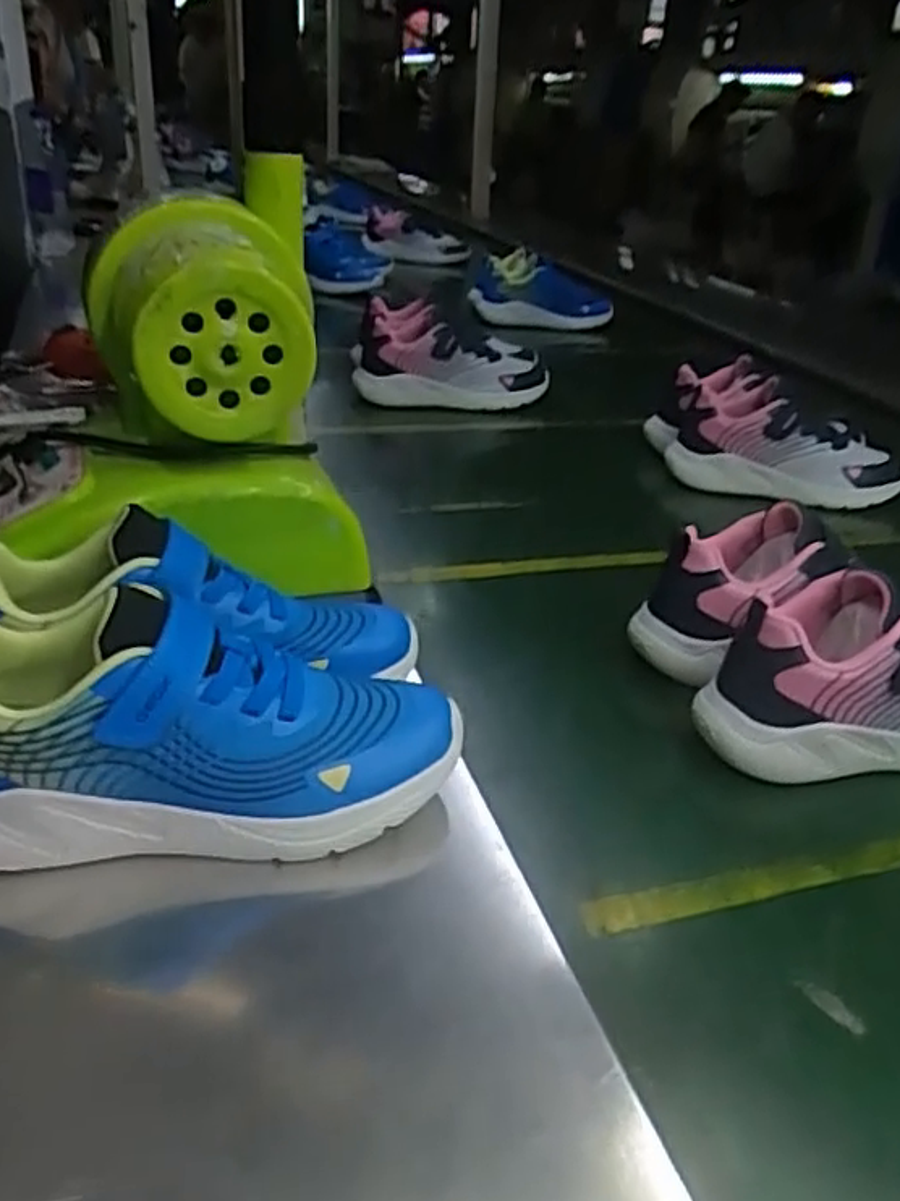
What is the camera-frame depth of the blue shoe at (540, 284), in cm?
157.0
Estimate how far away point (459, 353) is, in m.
1.083
